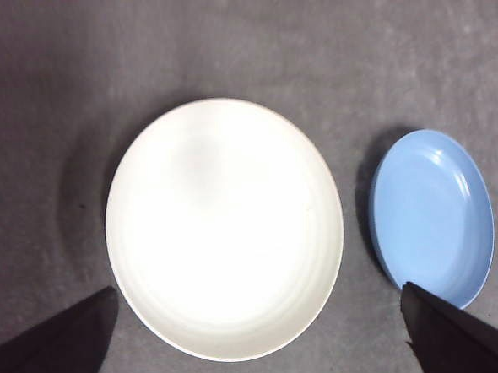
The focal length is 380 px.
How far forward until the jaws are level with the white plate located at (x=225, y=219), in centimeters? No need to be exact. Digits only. 19
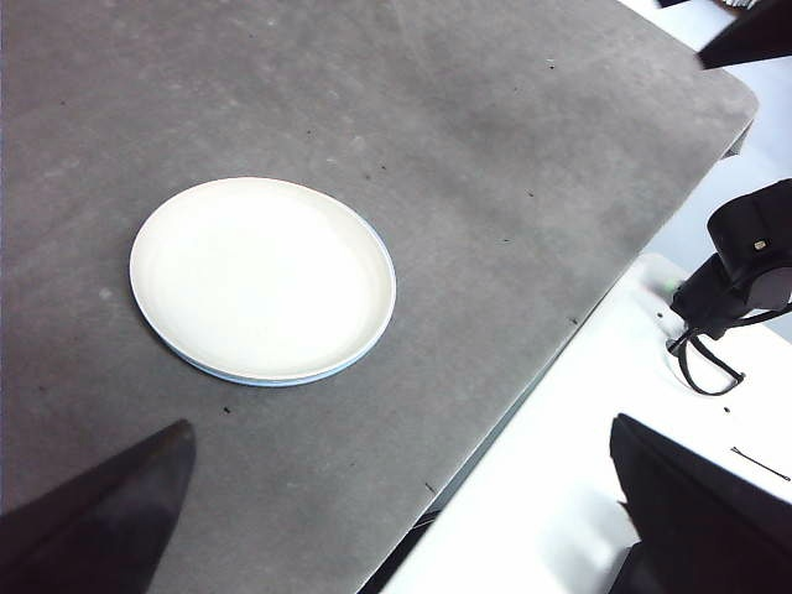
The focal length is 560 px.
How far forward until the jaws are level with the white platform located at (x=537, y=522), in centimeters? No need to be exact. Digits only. 23
